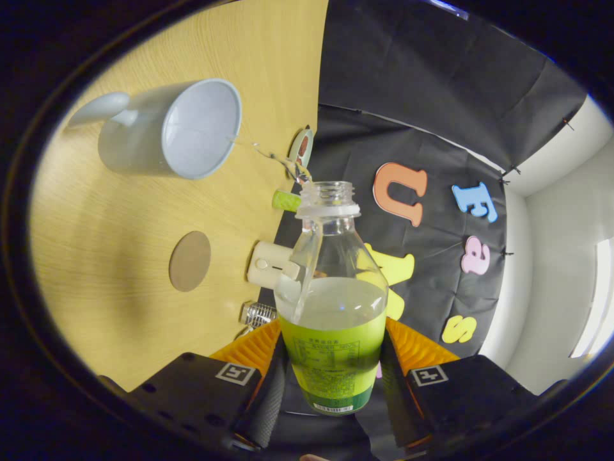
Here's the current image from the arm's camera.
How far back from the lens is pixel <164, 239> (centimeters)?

22.9 cm

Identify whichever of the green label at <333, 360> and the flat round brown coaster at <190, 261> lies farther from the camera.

the flat round brown coaster

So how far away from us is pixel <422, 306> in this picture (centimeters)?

80.4 cm

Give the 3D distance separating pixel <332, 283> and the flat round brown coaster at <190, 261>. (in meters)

0.291 m

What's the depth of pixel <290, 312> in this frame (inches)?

3.7 in

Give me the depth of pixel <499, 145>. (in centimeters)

75.0 cm

